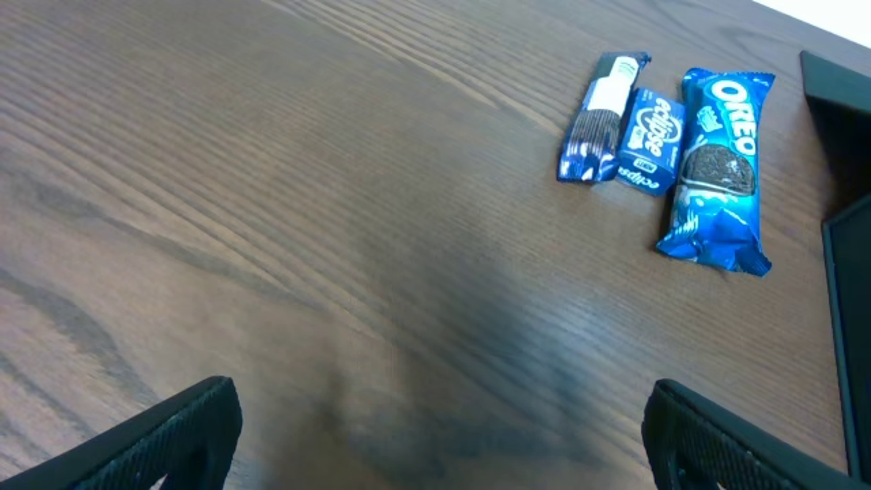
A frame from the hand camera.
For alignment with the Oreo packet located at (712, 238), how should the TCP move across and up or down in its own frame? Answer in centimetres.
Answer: It's 14.4 cm to the right and 2.6 cm down.
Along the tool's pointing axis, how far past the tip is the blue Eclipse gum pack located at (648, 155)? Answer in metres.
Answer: Roughly 0.192 m.
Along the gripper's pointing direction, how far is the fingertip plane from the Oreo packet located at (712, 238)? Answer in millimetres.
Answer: 138 mm ahead.
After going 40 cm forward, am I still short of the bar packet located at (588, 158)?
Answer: no
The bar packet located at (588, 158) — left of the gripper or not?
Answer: no
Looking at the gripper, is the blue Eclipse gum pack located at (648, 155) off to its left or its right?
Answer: Hmm, right.
